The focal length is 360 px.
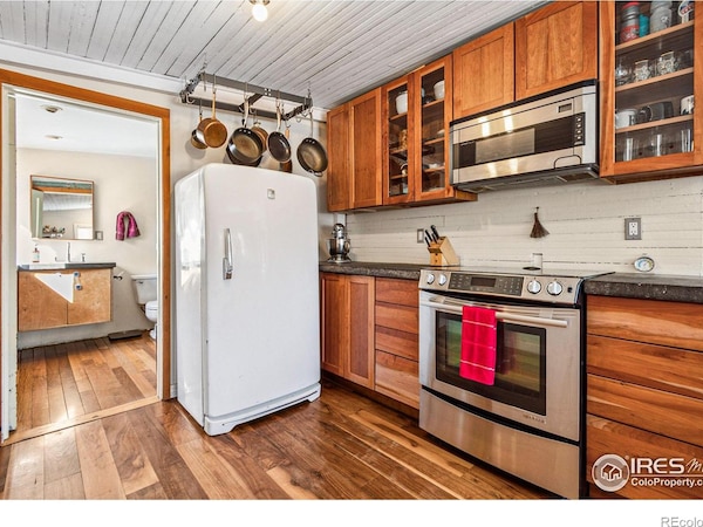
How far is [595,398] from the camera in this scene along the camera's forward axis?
147 centimetres

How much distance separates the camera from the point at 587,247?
197 centimetres

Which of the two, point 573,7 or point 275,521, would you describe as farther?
point 573,7

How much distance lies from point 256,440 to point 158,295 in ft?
4.33

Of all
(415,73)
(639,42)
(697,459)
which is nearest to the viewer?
(697,459)

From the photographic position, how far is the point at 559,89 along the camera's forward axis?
5.77ft

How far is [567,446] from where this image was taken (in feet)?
4.97

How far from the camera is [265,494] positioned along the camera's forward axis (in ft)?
5.35

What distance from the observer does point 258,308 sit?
7.47 ft

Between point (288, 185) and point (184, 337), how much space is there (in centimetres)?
125

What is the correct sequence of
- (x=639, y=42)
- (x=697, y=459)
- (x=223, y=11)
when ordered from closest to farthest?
(x=697, y=459) → (x=639, y=42) → (x=223, y=11)

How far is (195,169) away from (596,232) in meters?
2.76

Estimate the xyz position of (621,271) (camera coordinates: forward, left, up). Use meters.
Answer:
(1.85, -1.41, -0.04)

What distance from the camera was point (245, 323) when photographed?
2227 millimetres

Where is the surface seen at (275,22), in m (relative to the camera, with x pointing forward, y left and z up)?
(2.02, 0.42, 1.35)

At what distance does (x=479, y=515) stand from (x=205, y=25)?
2.76 metres

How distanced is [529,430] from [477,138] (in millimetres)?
1573

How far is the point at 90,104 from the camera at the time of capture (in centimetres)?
240

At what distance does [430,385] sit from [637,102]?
1724 mm

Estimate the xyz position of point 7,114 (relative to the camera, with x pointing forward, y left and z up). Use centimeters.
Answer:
(215, 200, 87)

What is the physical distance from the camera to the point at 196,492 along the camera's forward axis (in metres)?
1.66

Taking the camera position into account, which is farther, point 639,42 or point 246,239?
point 246,239

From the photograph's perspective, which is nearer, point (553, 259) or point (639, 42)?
point (639, 42)
